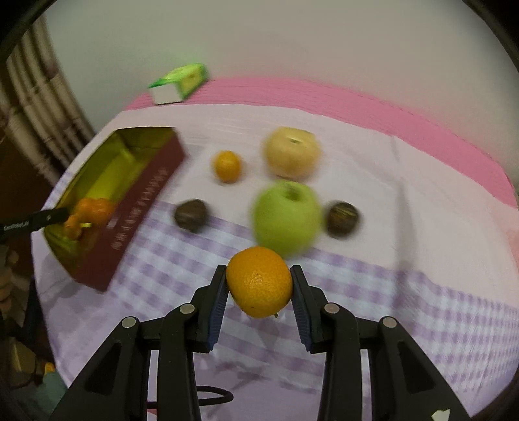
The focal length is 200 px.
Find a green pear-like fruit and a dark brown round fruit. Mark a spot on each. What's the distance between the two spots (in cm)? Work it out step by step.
Green pear-like fruit: pixel (287, 217), depth ≈ 14.3 cm
Dark brown round fruit: pixel (191, 214), depth ≈ 18.9 cm
Gap across the image ≈ 8.6 cm
Depth gap = 18.9 − 14.3 = 4.6 cm
Straight-line distance = √(gap across the image² + depth gap²) = √(8.6² + 4.6²) = 9.8 cm
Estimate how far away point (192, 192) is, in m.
0.237
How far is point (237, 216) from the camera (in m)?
0.214
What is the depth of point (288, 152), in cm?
19.5
